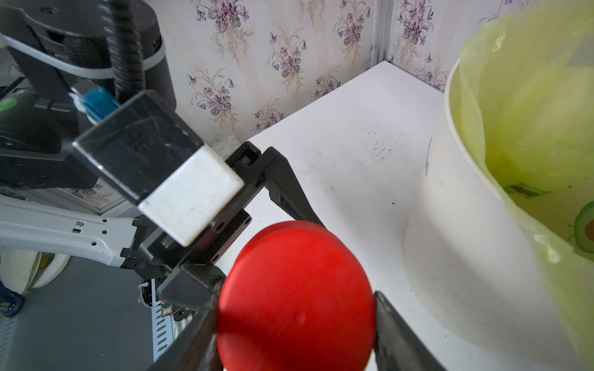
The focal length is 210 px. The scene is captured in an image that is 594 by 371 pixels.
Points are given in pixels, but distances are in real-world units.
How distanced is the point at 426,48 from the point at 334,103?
0.924 feet

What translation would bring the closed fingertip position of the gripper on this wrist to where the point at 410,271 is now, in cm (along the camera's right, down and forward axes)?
(17.7, 7.9, 23.9)

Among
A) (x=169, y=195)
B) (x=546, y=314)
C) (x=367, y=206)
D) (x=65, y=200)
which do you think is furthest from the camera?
(x=65, y=200)

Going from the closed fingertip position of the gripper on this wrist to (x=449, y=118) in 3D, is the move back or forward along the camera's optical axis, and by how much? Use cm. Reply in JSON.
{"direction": "forward", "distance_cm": 4.5}

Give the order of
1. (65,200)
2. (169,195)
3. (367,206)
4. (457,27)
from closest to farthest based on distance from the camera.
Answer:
(169,195) < (367,206) < (457,27) < (65,200)

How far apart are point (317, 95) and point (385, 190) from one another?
42.7cm

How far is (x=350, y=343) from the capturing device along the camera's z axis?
0.265 feet

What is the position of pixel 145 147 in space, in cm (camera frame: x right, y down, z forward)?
(-5.8, -1.3, 7.9)

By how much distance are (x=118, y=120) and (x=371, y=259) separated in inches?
15.76

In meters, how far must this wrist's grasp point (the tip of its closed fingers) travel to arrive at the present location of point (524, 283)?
0.128

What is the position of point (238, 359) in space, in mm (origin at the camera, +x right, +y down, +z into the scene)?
(-23, 60, 77)

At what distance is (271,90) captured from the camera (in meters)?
0.640

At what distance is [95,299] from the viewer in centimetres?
46.9

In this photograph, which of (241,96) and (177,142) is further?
(241,96)

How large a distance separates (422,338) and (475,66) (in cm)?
34.2

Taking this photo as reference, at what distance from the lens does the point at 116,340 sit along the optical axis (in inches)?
16.22

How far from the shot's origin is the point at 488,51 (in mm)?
176

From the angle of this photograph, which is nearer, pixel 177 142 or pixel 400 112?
pixel 177 142

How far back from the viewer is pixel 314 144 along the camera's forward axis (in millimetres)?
571

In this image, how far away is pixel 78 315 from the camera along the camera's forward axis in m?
0.457

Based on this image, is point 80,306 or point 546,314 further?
point 80,306

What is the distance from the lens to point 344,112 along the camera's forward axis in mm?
612

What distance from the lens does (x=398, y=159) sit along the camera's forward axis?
19.26 inches

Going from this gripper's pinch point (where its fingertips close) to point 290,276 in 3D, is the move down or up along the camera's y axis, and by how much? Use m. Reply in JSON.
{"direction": "up", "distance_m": 0.017}

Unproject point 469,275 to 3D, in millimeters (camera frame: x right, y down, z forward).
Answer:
(137, 69, 168)

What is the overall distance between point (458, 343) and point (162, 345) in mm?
498

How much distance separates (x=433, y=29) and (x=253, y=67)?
483mm
